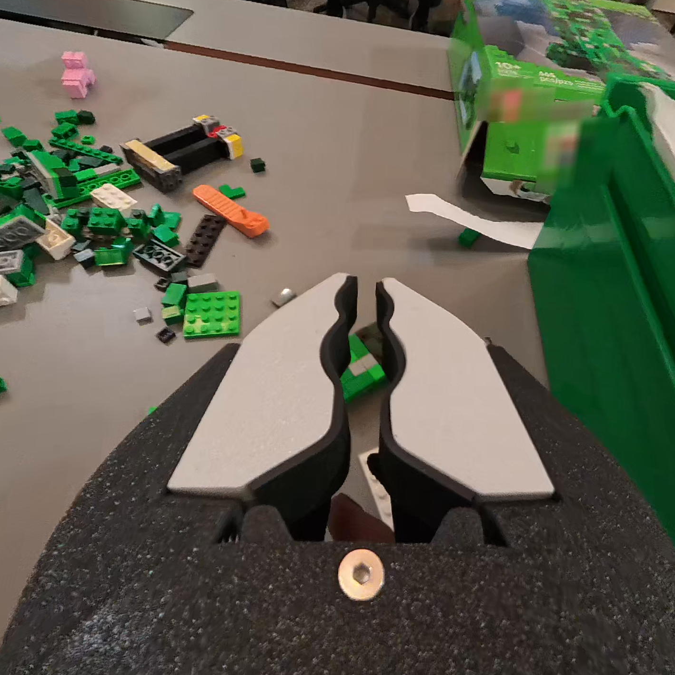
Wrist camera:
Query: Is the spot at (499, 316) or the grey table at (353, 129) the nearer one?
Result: the spot at (499, 316)
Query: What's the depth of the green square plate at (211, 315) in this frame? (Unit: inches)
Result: 9.7 in
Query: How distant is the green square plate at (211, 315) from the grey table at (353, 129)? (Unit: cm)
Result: 24.6 cm
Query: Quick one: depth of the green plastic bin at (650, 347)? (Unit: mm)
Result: 137 mm
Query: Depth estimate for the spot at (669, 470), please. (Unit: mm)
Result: 126 mm
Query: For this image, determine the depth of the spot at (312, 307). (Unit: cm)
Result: 10.8 cm
